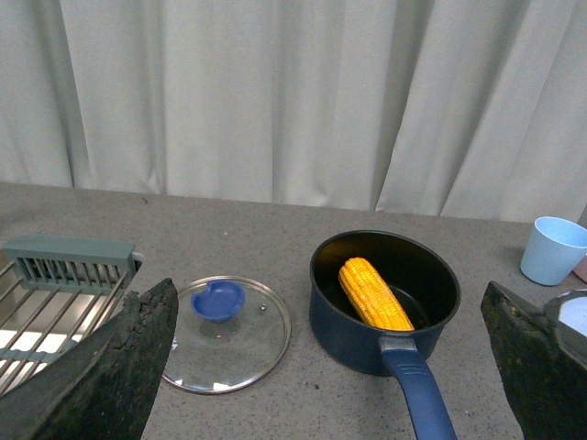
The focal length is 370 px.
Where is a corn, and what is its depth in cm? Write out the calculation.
Pixel: (371, 298)
Edge pixels: (357, 310), (389, 289)
Size in the image = √((389 − 357)² + (310 − 289)²) = 38 px
True size ≈ 4.6 cm
Distance = focal length × true size / size in the image = 370 × 4.6 / 38 = 44.8 cm
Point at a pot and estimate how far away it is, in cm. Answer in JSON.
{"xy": [423, 281], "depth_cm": 46.8}
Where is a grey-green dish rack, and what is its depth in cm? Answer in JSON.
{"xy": [64, 284], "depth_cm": 58.4}
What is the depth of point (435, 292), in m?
0.448
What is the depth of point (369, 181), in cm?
66.5
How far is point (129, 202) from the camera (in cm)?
68.1
